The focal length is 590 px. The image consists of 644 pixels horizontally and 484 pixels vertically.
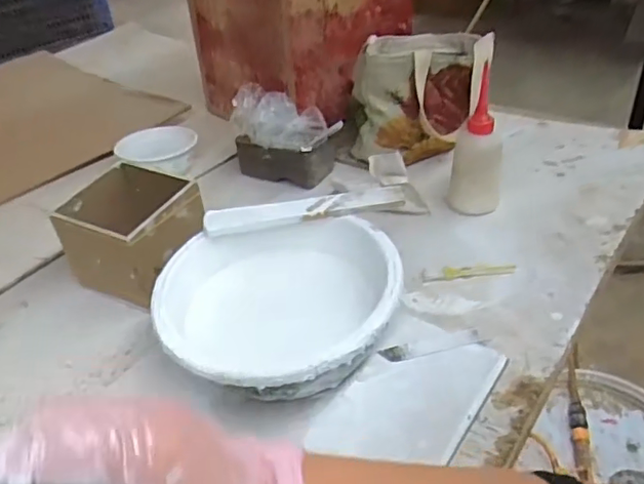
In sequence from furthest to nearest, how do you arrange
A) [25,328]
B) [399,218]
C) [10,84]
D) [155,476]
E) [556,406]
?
1. [10,84]
2. [556,406]
3. [399,218]
4. [25,328]
5. [155,476]

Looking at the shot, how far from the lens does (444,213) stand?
0.745 meters

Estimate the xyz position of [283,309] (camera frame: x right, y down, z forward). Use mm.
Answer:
(-37, 65, 579)

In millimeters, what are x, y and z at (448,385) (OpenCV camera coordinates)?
(111, 125, 519)

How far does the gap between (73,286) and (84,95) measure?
52.9 cm

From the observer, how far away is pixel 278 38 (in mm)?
831

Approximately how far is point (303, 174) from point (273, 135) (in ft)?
0.241

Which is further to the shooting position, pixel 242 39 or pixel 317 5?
pixel 242 39

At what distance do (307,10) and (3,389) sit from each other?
569 millimetres

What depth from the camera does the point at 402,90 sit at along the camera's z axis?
78.8 cm

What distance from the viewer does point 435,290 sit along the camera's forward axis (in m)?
0.624

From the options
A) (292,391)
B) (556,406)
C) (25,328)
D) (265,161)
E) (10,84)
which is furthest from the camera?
(10,84)

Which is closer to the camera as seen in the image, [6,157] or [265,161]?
[265,161]

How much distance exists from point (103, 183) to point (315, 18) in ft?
1.171

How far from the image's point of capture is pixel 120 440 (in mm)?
221

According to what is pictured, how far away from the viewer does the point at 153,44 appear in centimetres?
127.7

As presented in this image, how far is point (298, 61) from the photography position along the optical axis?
0.814 metres

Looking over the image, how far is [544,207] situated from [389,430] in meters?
0.381

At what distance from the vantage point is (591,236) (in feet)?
2.166

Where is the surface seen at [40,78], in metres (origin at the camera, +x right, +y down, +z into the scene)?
(-0.551, -0.320, 1.162)

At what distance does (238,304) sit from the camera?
581mm

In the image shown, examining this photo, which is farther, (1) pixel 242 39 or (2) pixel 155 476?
(1) pixel 242 39

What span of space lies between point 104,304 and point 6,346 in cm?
10.4
